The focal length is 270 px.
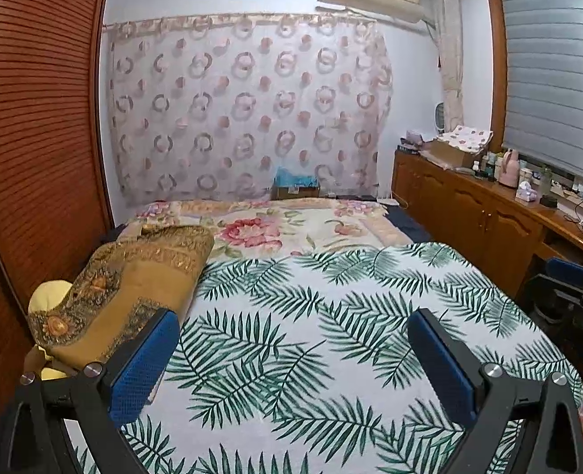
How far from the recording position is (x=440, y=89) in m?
1.906

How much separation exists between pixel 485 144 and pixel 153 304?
1997mm

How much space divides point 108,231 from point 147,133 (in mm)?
1027

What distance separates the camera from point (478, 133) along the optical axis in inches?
59.81

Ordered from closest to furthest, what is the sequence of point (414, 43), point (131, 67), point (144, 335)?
point (144, 335), point (131, 67), point (414, 43)

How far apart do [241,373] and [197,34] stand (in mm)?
2112

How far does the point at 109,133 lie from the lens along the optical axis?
1673 millimetres

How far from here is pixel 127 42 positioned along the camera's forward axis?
139.2cm

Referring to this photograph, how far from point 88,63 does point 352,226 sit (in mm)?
1418

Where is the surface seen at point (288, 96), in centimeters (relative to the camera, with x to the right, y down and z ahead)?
(-2.5, -101.8, 182.4)

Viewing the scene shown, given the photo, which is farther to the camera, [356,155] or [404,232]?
[356,155]

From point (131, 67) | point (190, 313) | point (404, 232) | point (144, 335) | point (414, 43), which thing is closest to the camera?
point (144, 335)

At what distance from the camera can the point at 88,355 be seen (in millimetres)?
216

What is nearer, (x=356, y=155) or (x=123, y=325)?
(x=123, y=325)

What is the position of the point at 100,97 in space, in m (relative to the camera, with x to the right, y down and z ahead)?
(-1.398, -1.019, 1.463)

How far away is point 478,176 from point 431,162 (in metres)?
0.371

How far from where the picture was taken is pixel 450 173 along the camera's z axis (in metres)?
1.500

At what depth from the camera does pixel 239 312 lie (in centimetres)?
34.7

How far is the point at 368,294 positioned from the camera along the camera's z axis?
0.391 meters

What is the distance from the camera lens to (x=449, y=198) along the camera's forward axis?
1.523 m

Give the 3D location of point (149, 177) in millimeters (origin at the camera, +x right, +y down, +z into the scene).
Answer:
(-1099, -460, 1891)

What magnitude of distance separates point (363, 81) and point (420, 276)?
6.256ft

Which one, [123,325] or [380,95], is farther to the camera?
[380,95]
